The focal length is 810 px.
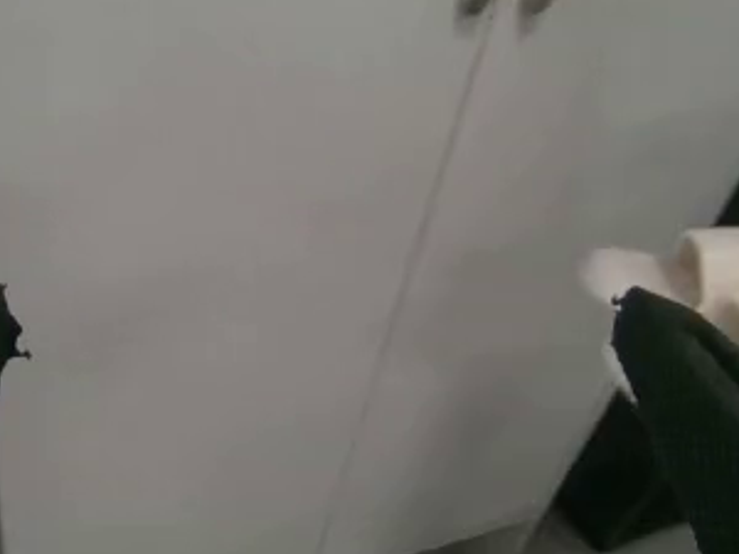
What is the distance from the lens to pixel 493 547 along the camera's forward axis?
3.088 feet

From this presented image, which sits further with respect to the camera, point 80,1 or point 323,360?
point 323,360

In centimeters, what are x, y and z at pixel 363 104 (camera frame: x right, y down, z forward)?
(-0.6, -9.1, 43.8)

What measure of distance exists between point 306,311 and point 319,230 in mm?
60

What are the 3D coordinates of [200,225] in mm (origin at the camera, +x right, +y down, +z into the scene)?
(-92, -28, 421)

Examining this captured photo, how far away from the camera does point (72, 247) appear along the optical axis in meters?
0.383

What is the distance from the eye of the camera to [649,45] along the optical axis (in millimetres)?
535

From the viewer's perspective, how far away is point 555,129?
532 millimetres

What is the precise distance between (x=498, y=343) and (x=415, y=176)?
0.679ft

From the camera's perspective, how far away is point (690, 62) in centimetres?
56.6

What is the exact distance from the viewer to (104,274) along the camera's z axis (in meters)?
0.403

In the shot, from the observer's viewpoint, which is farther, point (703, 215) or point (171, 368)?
point (703, 215)

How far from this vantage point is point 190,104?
1.241 feet

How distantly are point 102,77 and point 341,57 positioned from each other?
12.4 centimetres

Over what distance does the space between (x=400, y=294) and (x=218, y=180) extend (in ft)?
0.578

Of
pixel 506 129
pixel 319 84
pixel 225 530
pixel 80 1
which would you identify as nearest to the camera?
pixel 80 1

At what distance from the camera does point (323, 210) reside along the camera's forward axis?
46.3 cm

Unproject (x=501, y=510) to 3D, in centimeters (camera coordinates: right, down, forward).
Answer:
(13.4, 24.5, 84.4)

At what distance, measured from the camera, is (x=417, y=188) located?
0.494m

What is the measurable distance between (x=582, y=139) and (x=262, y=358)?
0.252 meters

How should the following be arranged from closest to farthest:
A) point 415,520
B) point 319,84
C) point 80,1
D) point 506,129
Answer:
point 80,1 → point 319,84 → point 506,129 → point 415,520

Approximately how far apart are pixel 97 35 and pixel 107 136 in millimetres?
47

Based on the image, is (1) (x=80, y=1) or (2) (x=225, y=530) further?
(2) (x=225, y=530)
